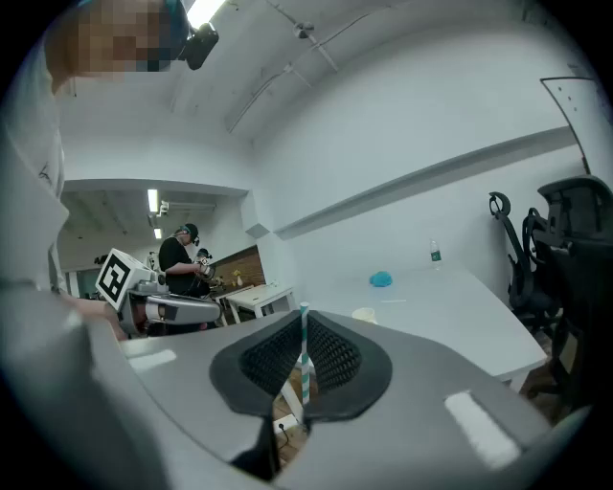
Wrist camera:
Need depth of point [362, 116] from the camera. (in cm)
107.5 cm.
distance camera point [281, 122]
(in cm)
170.8 cm.
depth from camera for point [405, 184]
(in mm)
1077 mm.
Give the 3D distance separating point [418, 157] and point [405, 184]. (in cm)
25.8 cm.
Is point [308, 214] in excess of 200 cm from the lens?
No.
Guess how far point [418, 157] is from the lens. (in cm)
86.9 cm.
